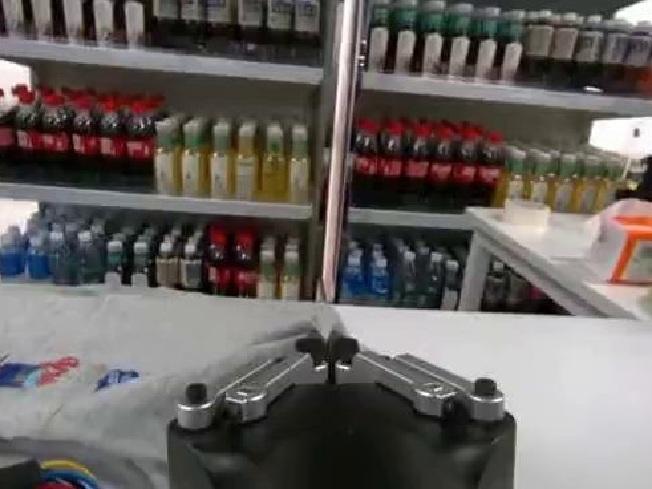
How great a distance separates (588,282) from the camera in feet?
2.19

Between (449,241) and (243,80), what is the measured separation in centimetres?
84.9

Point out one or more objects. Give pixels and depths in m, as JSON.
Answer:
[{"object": "T-shirt", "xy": [33, 366], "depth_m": 0.340}]

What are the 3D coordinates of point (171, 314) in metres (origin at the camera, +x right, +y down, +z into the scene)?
(-0.157, 0.071, 0.440)

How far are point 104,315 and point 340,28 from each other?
2.723 feet

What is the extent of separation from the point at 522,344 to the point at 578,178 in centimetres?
100.3

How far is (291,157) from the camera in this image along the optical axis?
1.19m

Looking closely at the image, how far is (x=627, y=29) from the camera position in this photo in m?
1.19

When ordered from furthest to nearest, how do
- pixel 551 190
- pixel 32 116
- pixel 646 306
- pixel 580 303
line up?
pixel 551 190
pixel 32 116
pixel 580 303
pixel 646 306

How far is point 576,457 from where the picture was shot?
31.1 cm

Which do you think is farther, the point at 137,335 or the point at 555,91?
the point at 555,91

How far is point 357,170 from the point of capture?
120.2cm

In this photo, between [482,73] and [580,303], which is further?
[482,73]

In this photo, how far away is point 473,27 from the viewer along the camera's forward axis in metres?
1.16

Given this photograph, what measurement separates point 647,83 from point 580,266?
84.5 centimetres

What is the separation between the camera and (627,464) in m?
0.31

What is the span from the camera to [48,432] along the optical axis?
26.7 cm

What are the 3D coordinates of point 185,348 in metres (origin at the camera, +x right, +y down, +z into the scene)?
(-0.125, 0.092, 0.384)
